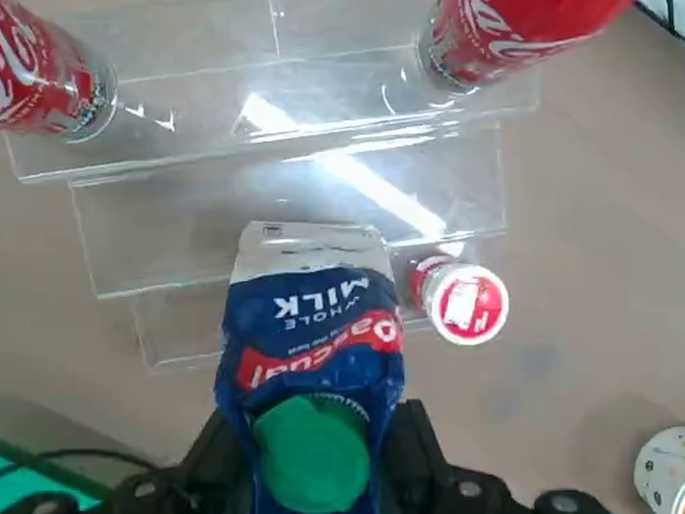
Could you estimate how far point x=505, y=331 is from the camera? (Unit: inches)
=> around 18.5 in
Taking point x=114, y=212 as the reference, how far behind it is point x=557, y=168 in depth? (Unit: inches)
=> around 4.5 in
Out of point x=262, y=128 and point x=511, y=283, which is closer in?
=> point x=262, y=128
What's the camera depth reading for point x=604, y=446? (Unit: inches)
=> around 19.7 in
